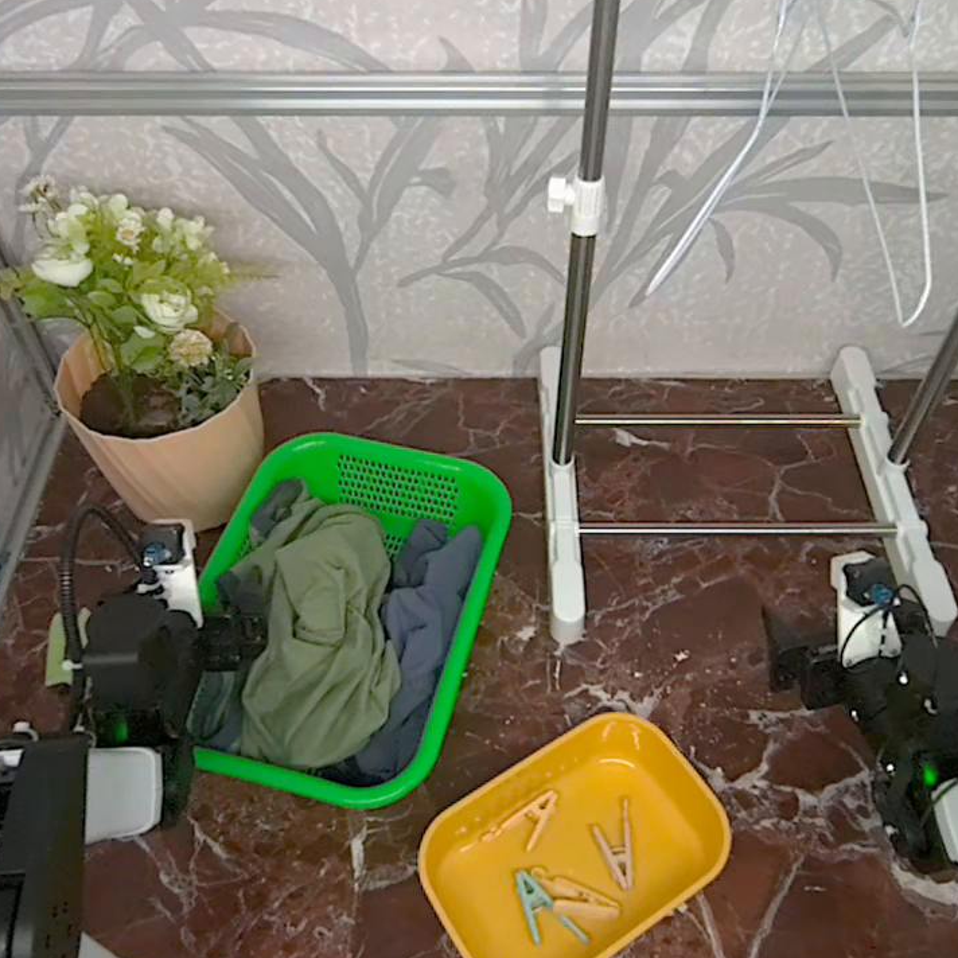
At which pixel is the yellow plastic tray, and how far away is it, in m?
(577, 841), 0.864 m
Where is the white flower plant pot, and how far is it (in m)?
(158, 369), 0.995 m
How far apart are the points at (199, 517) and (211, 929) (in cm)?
40.3
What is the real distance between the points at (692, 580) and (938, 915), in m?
0.373
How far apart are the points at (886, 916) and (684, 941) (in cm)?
17.3
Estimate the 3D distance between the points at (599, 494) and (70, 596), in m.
0.608
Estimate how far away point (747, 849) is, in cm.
87.8
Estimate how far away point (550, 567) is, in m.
1.032
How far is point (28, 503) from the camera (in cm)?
115.8
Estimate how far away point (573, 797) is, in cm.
89.2
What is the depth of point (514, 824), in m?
0.873
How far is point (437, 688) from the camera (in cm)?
87.1
